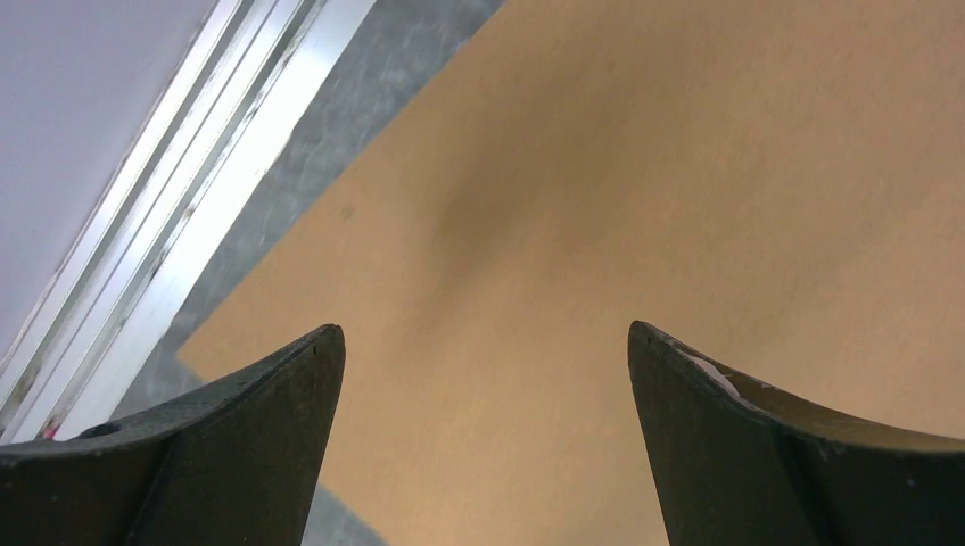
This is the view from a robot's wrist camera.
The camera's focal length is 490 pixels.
Would a 5 centimetres advance of the TCP along its approach vector fall short of the plain brown backing board at pixel (x=675, y=164)? Reply YES or NO.
=> YES
Should you shift left or right to be lined up with the plain brown backing board at pixel (x=675, y=164)?
=> right
